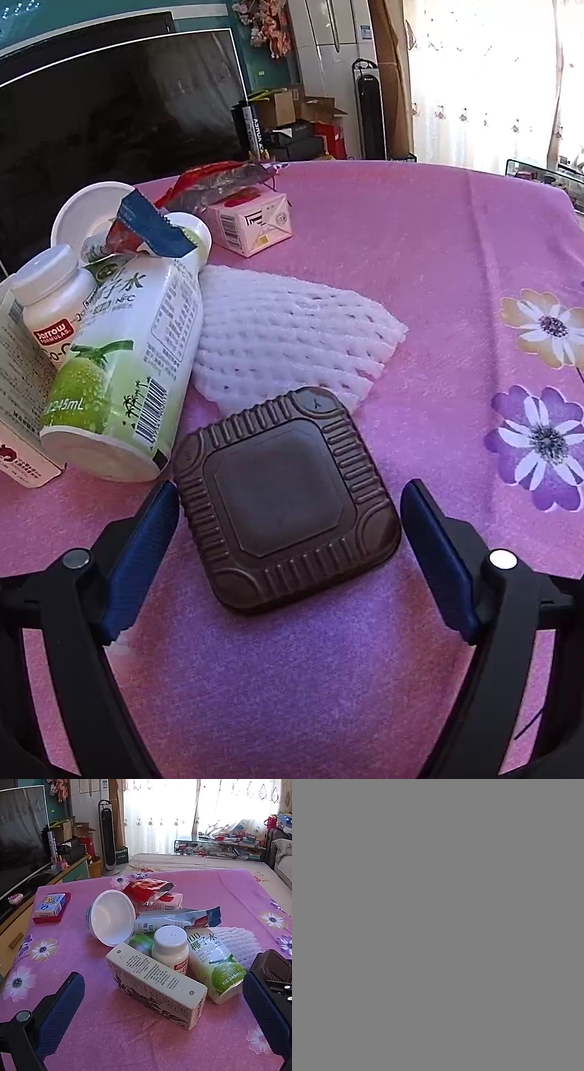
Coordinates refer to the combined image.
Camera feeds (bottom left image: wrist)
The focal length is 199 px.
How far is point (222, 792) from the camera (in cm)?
226.8
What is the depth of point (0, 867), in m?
1.15
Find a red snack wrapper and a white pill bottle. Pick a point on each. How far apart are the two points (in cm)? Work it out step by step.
Red snack wrapper: at (148, 889), depth: about 36.8 cm
White pill bottle: at (170, 948), depth: about 22.0 cm
Difference in the image plane: about 9.7 cm
Depth difference = 36.8 - 22.0 = 14.8 cm
Straight-line distance = sqrt(difference in the image plane^2 + depth difference^2) = sqrt(9.7^2 + 14.8^2) = 17.7 cm
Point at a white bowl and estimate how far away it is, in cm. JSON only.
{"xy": [111, 918], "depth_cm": 35.9}
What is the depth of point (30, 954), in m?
0.31
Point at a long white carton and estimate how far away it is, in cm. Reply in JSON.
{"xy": [155, 982], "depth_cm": 19.2}
